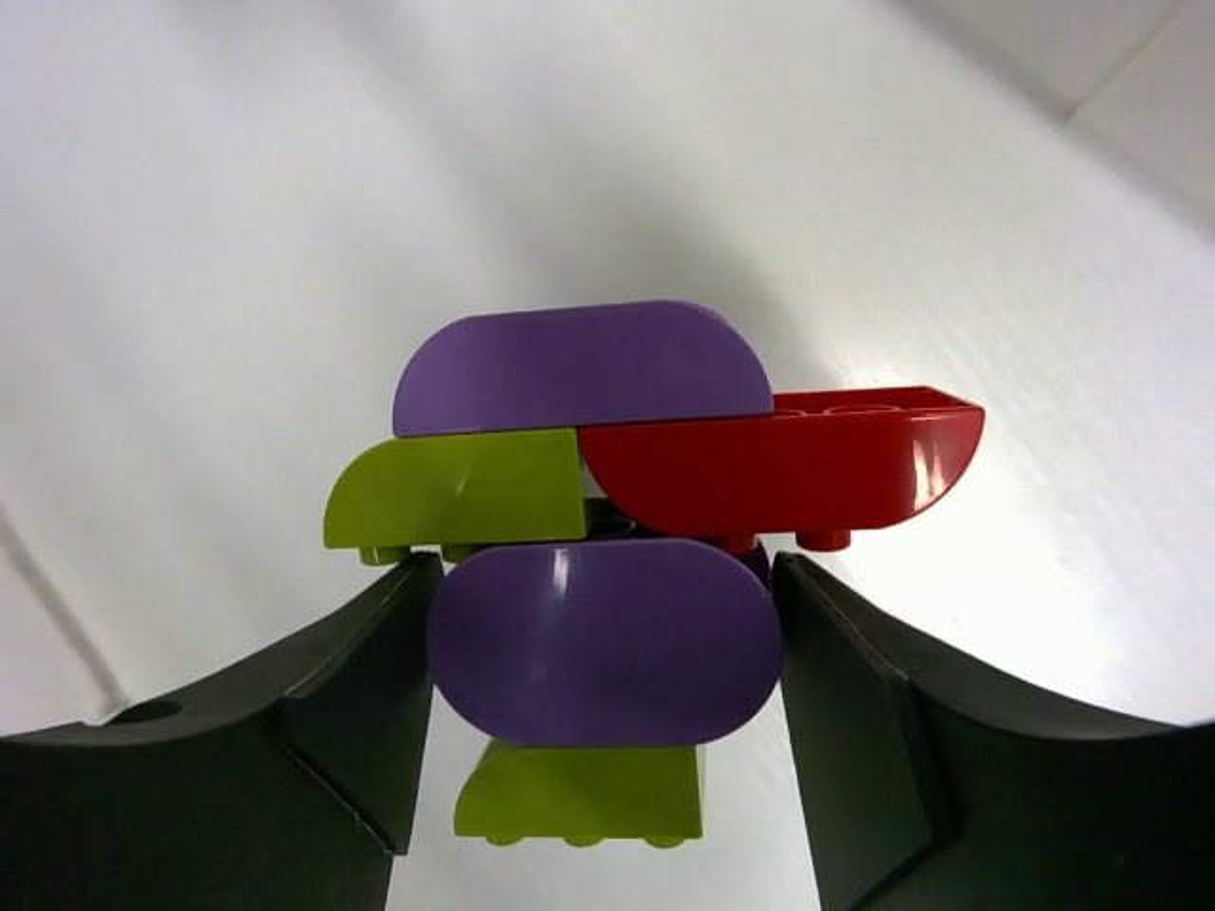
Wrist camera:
> What's the actual width across the lime green lego at (x=469, y=488), in cm? Answer in JSON.
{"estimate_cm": 1.8}
> the depth at the lime green lego at (x=469, y=488), in cm? Answer in JSON.
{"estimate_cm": 11.8}
